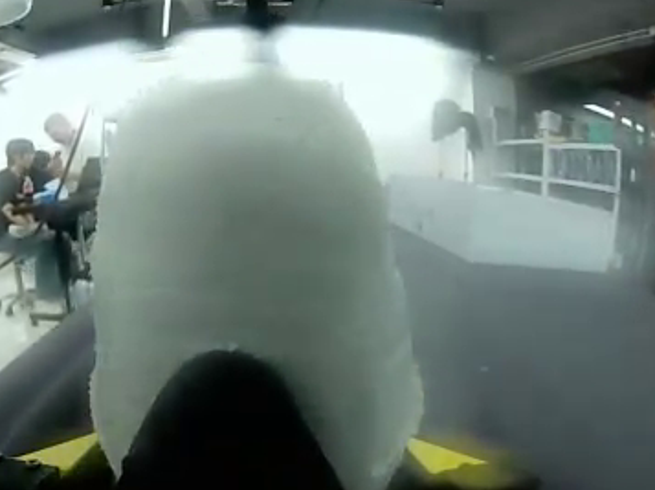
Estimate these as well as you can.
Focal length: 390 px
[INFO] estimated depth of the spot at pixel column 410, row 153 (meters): 4.703
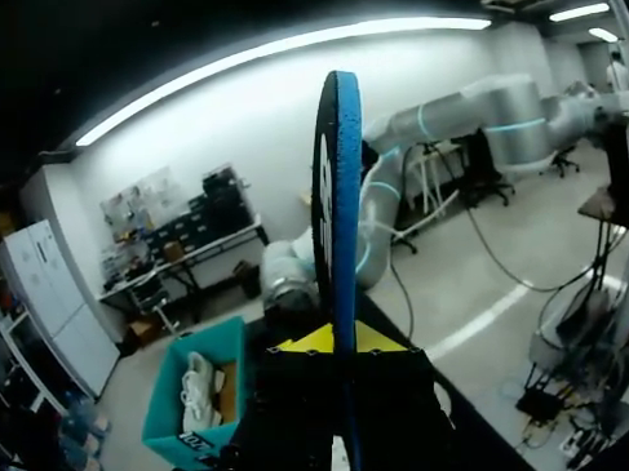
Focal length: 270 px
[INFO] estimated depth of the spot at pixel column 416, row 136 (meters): 0.565
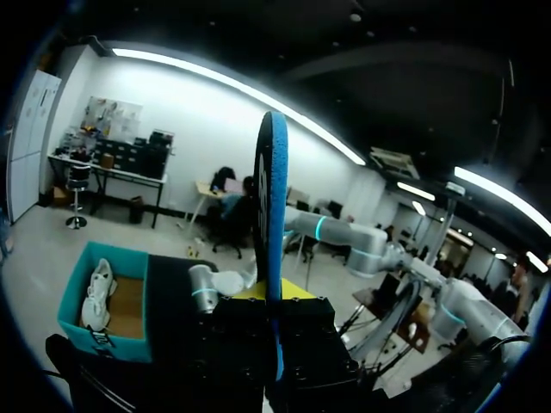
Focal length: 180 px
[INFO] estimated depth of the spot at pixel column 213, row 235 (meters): 2.939
